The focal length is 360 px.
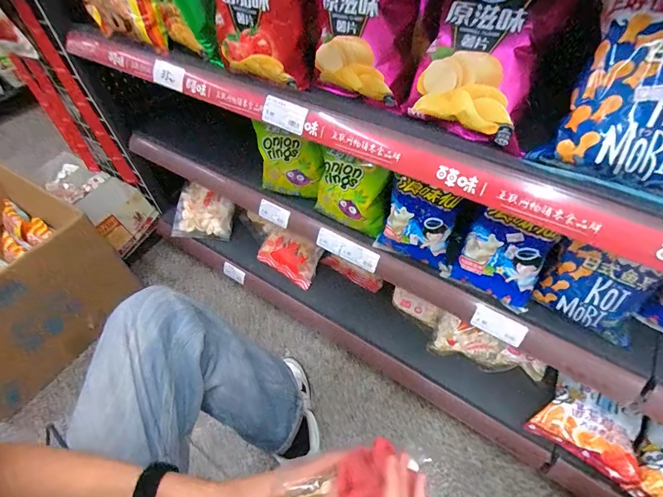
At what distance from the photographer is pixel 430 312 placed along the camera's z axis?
0.870m

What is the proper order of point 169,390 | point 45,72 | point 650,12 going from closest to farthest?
point 650,12 < point 169,390 < point 45,72

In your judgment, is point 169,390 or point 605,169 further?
point 169,390

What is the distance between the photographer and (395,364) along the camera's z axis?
0.867 m

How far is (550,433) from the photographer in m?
0.681

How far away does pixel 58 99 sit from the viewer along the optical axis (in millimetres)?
1130

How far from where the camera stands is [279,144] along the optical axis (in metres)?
0.682

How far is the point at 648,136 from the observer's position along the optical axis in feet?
1.050

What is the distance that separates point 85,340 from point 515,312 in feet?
3.542

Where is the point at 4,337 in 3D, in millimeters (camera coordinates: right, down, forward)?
(-801, 219, 870)

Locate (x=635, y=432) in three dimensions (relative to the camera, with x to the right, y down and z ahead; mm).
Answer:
(558, 337, 652)

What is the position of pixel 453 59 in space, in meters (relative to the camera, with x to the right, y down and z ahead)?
(0.136, -0.211, 0.396)

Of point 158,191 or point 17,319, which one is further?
point 158,191

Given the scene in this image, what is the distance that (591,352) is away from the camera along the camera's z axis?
539 millimetres

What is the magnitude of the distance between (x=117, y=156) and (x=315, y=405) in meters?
0.983

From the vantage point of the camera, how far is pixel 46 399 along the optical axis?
96.6cm

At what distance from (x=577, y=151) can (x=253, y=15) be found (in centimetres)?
43.8

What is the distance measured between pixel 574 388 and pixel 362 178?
58.9cm

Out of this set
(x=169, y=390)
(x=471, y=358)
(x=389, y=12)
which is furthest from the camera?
(x=471, y=358)

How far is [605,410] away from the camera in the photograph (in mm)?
663

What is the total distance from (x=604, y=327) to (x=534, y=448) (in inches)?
14.05

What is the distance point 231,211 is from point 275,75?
26.02 inches
